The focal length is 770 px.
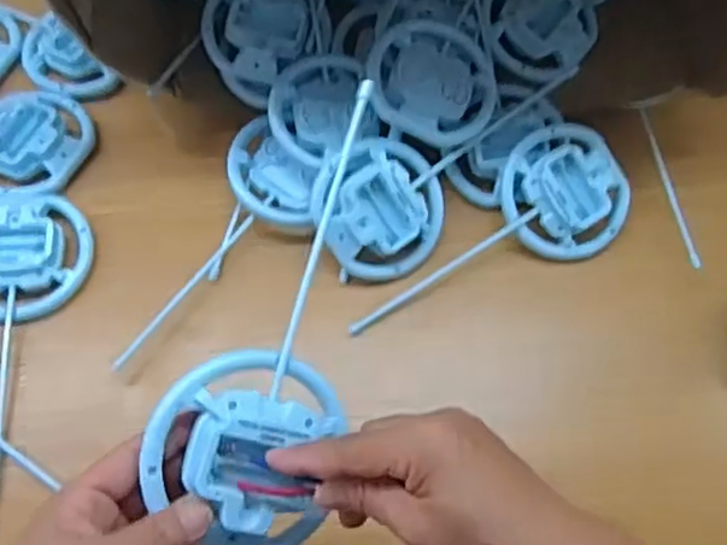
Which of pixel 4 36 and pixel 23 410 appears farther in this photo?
pixel 4 36

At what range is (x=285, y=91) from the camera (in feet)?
1.978

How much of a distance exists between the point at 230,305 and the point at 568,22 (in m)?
0.360

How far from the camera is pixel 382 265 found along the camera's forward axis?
0.594 metres

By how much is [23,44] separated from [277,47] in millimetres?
245

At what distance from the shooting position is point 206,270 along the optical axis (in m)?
0.604

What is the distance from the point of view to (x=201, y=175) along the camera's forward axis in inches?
25.44

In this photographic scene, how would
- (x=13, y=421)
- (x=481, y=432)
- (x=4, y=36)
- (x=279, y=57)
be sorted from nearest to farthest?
(x=481, y=432) → (x=13, y=421) → (x=279, y=57) → (x=4, y=36)

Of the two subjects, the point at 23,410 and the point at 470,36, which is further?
the point at 470,36

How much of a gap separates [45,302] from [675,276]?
490 millimetres

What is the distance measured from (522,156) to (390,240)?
0.122 meters

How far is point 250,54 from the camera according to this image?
2.054 feet

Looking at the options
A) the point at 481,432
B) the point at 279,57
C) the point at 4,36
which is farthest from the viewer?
the point at 4,36

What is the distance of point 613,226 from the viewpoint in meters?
0.602

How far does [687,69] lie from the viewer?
0.632m

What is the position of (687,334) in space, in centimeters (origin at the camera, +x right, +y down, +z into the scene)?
(25.6, 4.9, 60.4)

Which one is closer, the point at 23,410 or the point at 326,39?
the point at 23,410

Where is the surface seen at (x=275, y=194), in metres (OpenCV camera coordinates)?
(-0.069, -0.061, 0.611)

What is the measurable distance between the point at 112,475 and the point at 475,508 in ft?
0.569

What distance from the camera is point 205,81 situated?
2.168ft

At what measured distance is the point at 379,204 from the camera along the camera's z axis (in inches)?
22.60

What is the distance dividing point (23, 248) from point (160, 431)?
283 mm

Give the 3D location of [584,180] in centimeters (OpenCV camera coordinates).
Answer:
(17.0, -7.1, 58.9)
